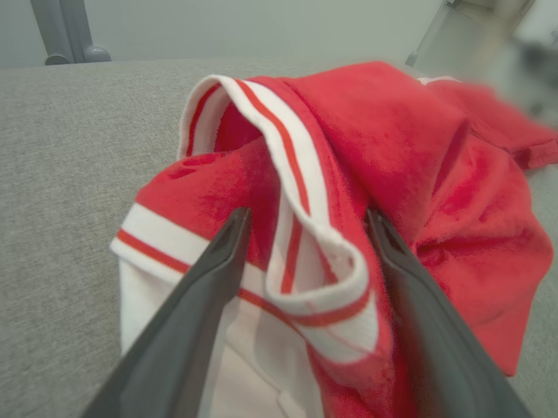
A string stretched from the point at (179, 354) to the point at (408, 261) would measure 0.063 m.
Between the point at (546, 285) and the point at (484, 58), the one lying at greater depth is the point at (484, 58).
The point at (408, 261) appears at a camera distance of 0.080 m.
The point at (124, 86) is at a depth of 0.212 m.
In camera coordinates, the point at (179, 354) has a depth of 0.063 m.
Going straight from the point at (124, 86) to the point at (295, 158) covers 0.188 m.
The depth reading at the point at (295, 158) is 0.088 m.
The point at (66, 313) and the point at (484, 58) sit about 2.618 m from each other.
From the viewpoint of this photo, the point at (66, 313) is 0.117 m away.
